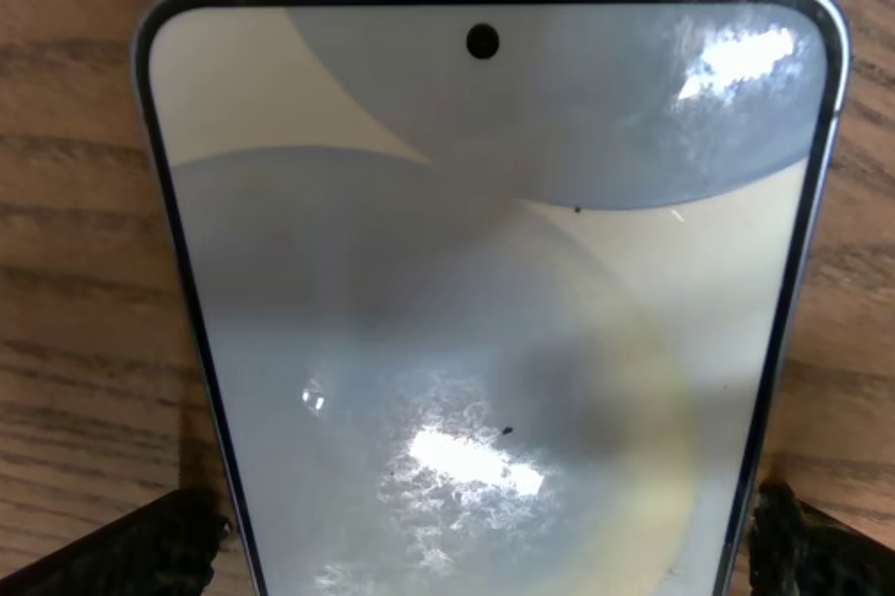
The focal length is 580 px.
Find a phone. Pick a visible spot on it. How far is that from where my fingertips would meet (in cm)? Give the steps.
Where the fingertips would meet: at (484, 522), depth ≈ 9.5 cm
Phone: at (489, 319), depth ≈ 7.3 cm
Ahead = object depth - fingertip depth = 7.3 - 9.5 = -2.2 cm
Right of the fingertips ≈ 0.1 cm
Down from the fingertips ≈ -3.4 cm
Straight-line distance = √(ahead² + right² + down²) = √((-2.2)² + 0.1² + (-3.4)²) = 4.1 cm
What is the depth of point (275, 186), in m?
0.067
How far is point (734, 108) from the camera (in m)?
0.063
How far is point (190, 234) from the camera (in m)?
0.070
